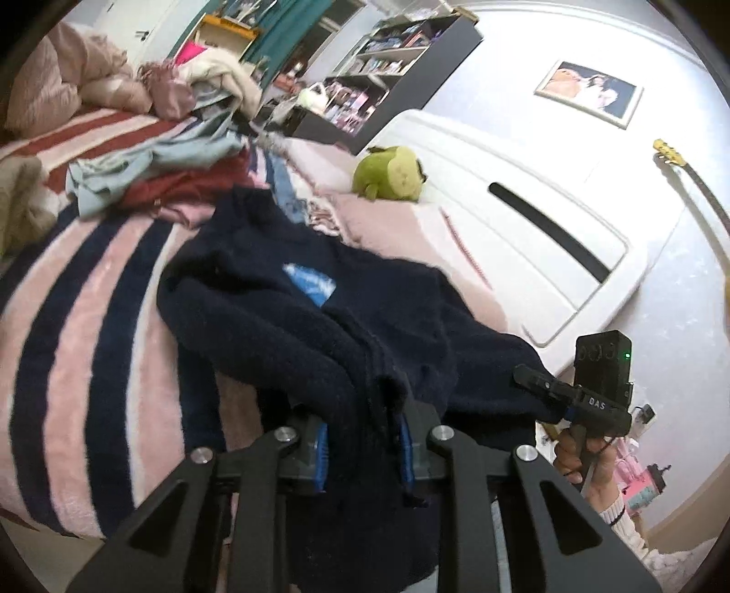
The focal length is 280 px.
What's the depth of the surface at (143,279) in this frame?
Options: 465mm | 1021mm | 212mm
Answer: 212mm
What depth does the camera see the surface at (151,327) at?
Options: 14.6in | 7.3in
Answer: 7.3in
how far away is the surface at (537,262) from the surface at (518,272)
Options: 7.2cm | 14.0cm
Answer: 7.2cm
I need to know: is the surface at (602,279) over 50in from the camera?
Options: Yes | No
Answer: No
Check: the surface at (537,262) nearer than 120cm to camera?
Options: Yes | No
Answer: Yes
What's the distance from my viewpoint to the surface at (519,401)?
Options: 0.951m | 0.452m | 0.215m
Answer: 0.215m
